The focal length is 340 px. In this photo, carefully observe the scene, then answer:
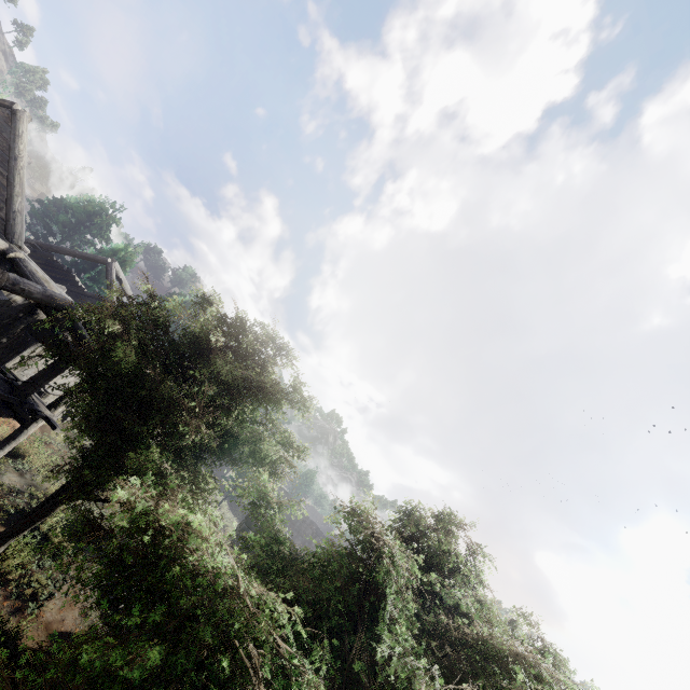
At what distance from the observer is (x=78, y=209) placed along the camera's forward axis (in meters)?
33.2

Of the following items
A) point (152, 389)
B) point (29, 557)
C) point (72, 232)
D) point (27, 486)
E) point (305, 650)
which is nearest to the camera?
point (305, 650)

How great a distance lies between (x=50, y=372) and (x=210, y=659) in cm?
1229

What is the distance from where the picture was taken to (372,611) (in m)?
4.27

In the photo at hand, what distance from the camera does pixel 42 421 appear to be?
41.4ft

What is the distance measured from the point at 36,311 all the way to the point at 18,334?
3.01m

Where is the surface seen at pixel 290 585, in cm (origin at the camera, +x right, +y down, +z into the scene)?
(-62, 274, 392)

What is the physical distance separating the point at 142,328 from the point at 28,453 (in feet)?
31.6

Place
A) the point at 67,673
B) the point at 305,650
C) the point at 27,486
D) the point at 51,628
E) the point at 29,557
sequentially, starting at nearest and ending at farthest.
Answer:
the point at 67,673 < the point at 305,650 < the point at 51,628 < the point at 29,557 < the point at 27,486

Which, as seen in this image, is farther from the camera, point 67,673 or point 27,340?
point 27,340

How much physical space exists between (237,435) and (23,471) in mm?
9754

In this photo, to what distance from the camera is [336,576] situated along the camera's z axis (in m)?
4.14

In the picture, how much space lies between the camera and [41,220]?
31.5m

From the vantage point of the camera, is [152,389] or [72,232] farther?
[72,232]

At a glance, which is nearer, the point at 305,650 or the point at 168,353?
the point at 305,650

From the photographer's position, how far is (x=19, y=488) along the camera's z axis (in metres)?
11.9

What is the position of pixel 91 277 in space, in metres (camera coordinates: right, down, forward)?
(-20.56, -5.46, 27.94)

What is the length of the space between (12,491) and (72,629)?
521 centimetres

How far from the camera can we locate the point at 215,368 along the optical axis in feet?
31.6

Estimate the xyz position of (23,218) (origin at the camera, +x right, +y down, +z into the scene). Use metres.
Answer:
(-9.87, -3.88, 10.58)

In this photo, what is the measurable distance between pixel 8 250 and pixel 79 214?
98.6 ft

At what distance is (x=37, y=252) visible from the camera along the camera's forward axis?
19.1 m

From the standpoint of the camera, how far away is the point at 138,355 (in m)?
8.44
